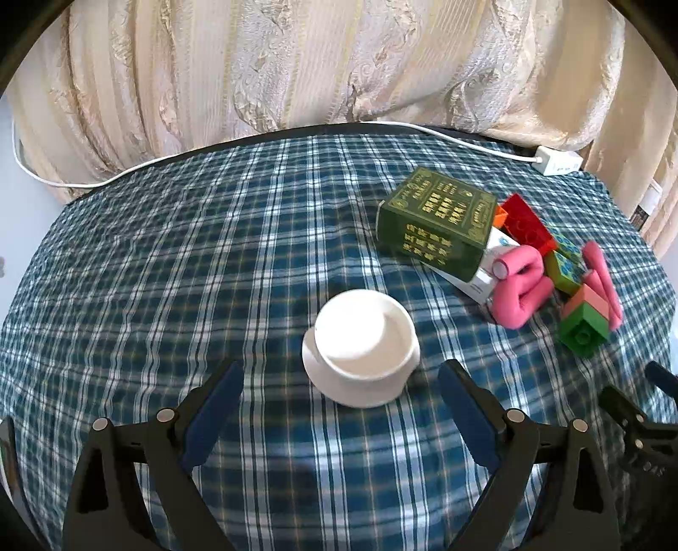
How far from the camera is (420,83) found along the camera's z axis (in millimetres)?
277

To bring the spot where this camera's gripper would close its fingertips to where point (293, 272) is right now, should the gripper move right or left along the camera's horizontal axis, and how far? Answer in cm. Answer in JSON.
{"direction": "left", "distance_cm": 3.2}

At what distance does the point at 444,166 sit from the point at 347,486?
0.327 meters

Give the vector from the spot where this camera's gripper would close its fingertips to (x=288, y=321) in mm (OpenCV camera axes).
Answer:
(-31, -14, 23)

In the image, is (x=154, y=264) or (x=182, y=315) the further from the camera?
(x=154, y=264)

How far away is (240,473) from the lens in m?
0.100

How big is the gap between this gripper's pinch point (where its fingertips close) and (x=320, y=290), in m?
0.051

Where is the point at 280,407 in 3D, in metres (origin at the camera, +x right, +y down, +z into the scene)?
(-0.031, 0.063, 0.122)

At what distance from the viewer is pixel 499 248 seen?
16.3 cm

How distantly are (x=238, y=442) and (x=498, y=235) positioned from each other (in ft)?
0.734

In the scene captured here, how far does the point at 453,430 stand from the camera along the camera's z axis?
11.2cm

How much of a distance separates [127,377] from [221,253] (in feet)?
0.397

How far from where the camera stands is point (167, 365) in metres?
0.133

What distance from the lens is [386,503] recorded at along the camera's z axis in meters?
0.091

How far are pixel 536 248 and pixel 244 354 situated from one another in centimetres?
22.8

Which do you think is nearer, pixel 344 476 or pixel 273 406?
pixel 344 476

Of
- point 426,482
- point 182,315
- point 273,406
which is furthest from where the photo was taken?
point 182,315

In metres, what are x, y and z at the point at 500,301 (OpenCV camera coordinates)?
(0.095, 0.008, 0.134)

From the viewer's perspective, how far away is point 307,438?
113 millimetres

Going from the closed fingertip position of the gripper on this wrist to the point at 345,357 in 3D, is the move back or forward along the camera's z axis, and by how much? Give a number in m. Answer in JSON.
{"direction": "back", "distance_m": 0.019}

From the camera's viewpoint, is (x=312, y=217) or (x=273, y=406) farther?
(x=312, y=217)

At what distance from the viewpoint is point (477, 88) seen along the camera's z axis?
0.820ft

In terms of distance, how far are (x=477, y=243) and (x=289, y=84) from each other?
34.8 centimetres

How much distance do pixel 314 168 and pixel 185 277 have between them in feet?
0.582

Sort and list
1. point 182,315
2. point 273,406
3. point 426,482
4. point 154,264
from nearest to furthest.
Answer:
point 426,482, point 273,406, point 182,315, point 154,264

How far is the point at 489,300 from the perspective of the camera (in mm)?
161

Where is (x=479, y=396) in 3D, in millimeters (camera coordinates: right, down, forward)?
(48, 38, 75)
